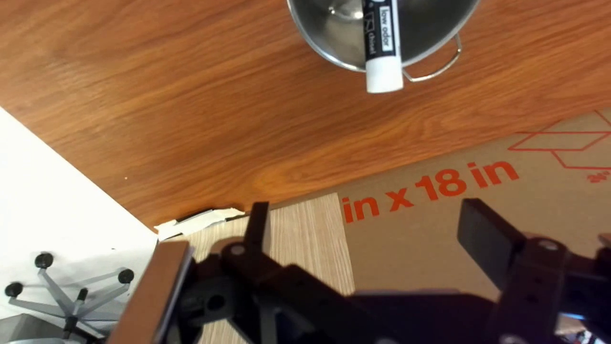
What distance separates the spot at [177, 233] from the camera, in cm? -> Approx. 39.0 centimeters
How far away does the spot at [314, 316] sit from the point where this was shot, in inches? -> Approx. 3.1 inches
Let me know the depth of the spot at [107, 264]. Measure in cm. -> Approx. 175.5 centimeters
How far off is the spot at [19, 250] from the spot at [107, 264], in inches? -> Approx. 14.9 inches
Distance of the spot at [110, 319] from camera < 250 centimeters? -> Yep
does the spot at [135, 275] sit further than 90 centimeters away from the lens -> Yep
